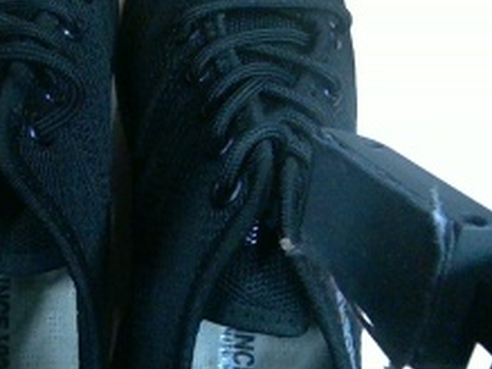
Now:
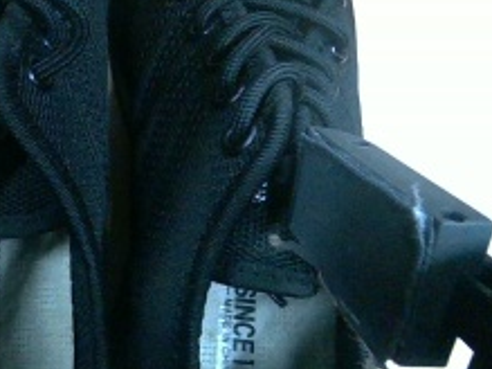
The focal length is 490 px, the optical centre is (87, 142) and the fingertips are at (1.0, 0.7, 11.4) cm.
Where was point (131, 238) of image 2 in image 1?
[132, 273]
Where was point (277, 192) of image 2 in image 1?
[267, 235]
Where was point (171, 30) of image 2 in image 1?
[170, 74]
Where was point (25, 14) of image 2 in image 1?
[29, 71]
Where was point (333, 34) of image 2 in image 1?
[325, 79]
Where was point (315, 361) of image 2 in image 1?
out of view
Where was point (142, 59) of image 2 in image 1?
[144, 98]
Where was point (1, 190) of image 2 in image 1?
[7, 232]
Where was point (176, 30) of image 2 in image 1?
[174, 74]
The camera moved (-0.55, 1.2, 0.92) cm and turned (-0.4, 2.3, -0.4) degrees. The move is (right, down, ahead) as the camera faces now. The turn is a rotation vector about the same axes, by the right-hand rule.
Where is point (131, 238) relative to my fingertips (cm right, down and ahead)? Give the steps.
In image 1: (132, 273)
Lens distortion: small
Without the rotation = (132, 273) rotated by (0.4, -2.3, 0.4) degrees = (111, 269)
Disparity in y = 269 - 238 = 31 px
Pixels from centre = 269 - 142 = 127 px
Depth = (focal length * move down - pixels from centre * move ahead) / disparity = (490 * 1.2 - 127 * 0.92) / 31 = (588 - 116.84) / 31 = 471.16 / 31 = 15.2 cm
Right of the camera = (x - centre x) * depth / focal length = (131 - 87) * 15.2 / 490 = 1.4 cm
Down from the camera = (y - centre y) * depth / focal length = (238 - 142) * 15.2 / 490 = 3.0 cm
From the fingertips = (right, down, depth) - fingertips = (1.4, 3.0, 15.2) - (1.0, 0.7, 11.4) = (0.4, 2.3, 3.8) cm
Between the fingers? no
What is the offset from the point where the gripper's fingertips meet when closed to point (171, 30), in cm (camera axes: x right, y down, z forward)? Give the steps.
In image 1: (170, 74)
Lens distortion: small
Without the rotation = (170, 74) rotated by (0.4, -2.3, 0.4) degrees = (150, 71)
Disparity in y = 71 - 30 = 41 px
Pixels from centre = 71 - 142 = -71 px
Depth = (focal length * move down - pixels from centre * move ahead) / disparity = (490 * 1.2 - (-71) * 0.92) / 41 = (588 - (-65.32)) / 41 = 653.32 / 41 = 15.9 cm
Right of the camera = (x - centre x) * depth / focal length = (171 - 87) * 15.9 / 490 = 2.7 cm
Down from the camera = (y - centre y) * depth / focal length = (30 - 142) * 15.9 / 490 = -3.6 cm
From the fingertips = (right, down, depth) - fingertips = (2.7, -3.6, 15.9) - (1.0, 0.7, 11.4) = (1.7, -4.3, 4.5) cm
Between the fingers? no
